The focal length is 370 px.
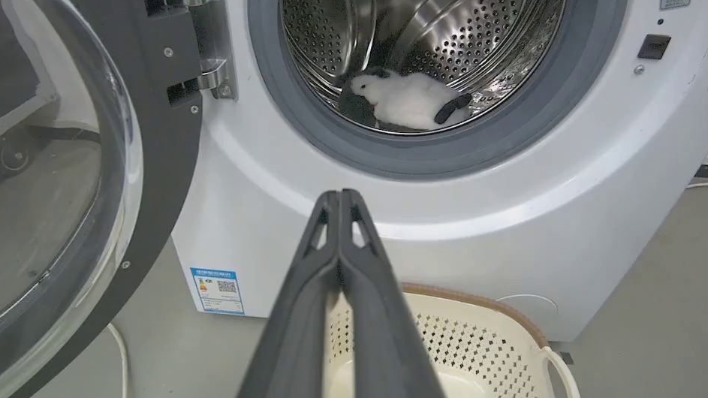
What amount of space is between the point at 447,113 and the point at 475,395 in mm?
410

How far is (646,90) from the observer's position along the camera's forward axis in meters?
0.355

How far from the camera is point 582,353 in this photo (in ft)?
2.043

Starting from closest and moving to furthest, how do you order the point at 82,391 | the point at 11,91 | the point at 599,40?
the point at 11,91 < the point at 599,40 < the point at 82,391

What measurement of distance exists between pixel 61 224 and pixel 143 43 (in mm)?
156

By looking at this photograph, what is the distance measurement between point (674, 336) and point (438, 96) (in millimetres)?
589

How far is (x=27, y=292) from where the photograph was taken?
26.8 cm

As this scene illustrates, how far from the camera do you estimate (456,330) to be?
1.782 ft

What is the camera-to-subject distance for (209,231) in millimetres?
483

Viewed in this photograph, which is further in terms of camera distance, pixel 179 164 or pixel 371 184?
pixel 371 184

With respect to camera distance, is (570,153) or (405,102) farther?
(405,102)

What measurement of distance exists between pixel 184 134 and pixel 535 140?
358 mm

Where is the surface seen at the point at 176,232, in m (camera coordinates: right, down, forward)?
(-0.241, 0.045, 0.488)

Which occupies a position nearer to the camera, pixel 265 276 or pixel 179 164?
pixel 179 164

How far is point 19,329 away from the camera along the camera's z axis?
0.819 ft

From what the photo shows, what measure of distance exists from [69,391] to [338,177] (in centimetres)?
51.1

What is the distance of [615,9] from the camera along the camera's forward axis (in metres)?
0.309

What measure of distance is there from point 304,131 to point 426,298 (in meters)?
0.287

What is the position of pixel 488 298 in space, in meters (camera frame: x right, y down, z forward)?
(0.177, 0.132, 0.507)

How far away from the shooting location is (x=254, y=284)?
54.8cm

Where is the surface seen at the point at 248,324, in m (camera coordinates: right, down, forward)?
(-0.179, 0.211, 0.624)

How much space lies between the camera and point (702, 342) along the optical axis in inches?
25.34

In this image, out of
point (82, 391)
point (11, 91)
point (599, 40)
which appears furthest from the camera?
point (82, 391)
